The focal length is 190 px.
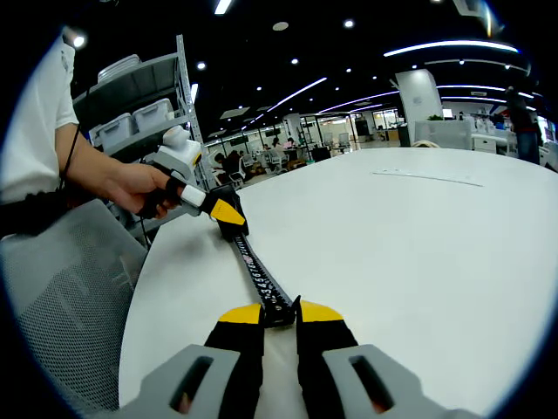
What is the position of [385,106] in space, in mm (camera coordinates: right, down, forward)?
(3417, -3620, 4551)

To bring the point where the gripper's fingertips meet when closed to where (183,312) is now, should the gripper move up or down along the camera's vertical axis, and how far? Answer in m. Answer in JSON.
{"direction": "down", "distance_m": 0.038}

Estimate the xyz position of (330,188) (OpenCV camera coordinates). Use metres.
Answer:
(0.113, -0.066, 0.420)

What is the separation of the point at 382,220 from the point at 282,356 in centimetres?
20.2

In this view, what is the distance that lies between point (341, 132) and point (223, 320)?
237.21 inches

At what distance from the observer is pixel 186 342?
0.115 m

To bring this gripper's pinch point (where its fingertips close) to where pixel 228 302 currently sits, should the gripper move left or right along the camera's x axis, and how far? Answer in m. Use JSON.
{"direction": "left", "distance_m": 0.055}

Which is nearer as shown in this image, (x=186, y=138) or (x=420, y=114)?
(x=186, y=138)

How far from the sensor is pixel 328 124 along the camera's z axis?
511.9 cm

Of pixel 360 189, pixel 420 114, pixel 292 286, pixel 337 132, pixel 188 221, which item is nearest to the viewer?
pixel 292 286

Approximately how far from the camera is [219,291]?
0.583 feet

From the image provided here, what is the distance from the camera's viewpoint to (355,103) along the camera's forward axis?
192.18 inches

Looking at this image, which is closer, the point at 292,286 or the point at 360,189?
the point at 292,286

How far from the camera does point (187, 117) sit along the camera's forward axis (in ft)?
2.956

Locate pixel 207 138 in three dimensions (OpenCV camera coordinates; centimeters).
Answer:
(-231.6, -241.4, 502.4)

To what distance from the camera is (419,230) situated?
0.562ft

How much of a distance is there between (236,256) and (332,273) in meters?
0.134

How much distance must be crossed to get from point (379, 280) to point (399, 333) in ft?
0.180

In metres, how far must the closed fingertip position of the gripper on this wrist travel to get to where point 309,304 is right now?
0.032

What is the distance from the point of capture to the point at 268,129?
5.341m

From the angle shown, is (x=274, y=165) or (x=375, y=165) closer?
(x=375, y=165)

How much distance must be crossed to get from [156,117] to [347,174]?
49.62 inches

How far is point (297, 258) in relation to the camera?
19.9cm

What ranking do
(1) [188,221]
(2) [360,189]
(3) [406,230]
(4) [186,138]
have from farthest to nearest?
(1) [188,221] > (2) [360,189] > (4) [186,138] > (3) [406,230]

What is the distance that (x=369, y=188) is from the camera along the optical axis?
349mm

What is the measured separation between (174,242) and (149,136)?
924mm

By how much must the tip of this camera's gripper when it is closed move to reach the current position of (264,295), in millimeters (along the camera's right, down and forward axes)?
(-17, -2, 4)
